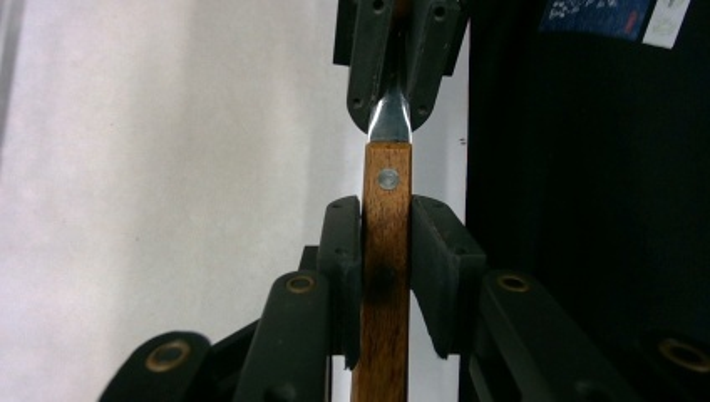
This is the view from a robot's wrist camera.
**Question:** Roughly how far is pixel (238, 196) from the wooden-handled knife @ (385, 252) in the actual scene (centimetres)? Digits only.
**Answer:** 10

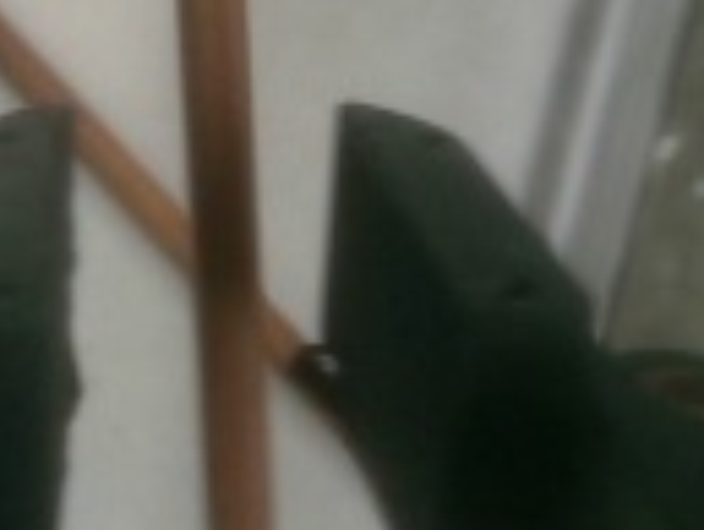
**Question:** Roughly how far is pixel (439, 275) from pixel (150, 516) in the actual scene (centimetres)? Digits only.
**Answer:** 13

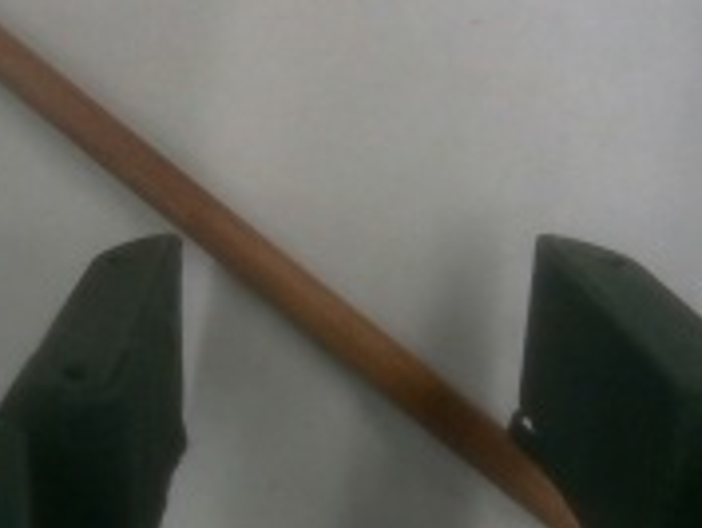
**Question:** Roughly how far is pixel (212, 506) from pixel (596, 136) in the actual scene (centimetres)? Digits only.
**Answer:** 7

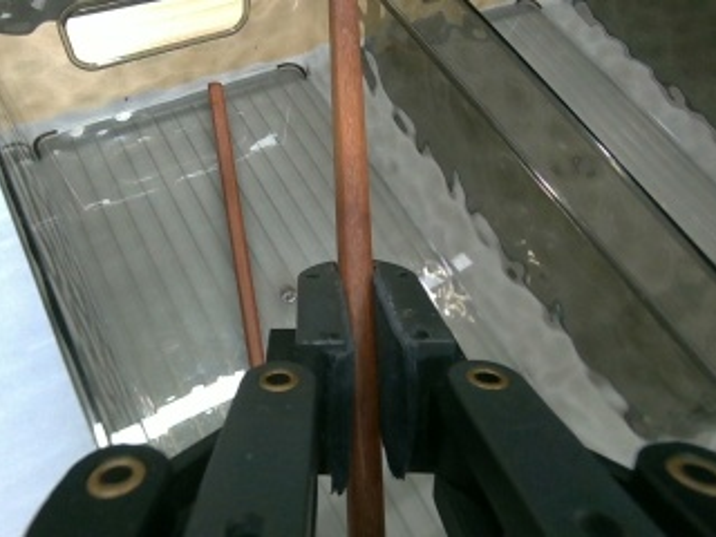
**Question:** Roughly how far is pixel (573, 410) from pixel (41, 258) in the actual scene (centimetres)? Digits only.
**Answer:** 20

